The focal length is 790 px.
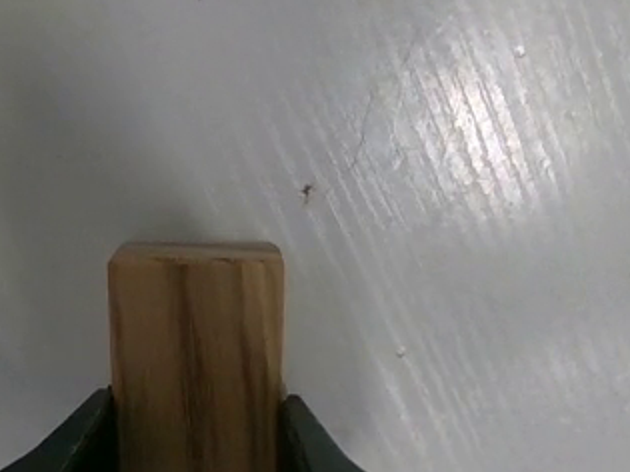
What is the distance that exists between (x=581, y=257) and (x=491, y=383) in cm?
2.9

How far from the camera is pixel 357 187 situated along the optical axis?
144 mm

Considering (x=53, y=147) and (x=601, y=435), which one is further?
(x=601, y=435)

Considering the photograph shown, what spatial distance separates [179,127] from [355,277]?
0.042 metres

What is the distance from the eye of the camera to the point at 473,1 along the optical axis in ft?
0.461

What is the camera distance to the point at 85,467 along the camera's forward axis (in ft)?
0.348

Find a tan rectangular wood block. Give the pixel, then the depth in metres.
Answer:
(195,357), 0.129 metres

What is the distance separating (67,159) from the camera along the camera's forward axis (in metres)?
0.137

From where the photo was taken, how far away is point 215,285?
0.128m

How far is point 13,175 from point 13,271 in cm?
1.8

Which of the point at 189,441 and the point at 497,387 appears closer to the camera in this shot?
the point at 189,441

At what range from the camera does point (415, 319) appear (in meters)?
0.150

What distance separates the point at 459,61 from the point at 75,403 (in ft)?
0.308

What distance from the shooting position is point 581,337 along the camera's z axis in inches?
6.09

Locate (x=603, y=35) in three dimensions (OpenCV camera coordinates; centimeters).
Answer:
(4.9, -3.4, 14.4)

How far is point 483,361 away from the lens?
0.153 m

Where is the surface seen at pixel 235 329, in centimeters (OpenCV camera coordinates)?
(-1.3, 1.6, 12.9)

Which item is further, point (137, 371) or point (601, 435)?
point (601, 435)
